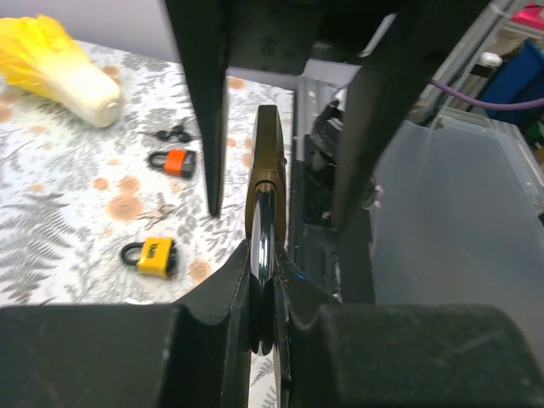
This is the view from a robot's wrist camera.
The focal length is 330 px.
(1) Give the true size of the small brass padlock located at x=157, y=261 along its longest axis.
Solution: 67 mm
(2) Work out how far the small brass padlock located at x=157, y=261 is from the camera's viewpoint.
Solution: 399 mm
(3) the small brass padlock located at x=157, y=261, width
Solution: 45 mm
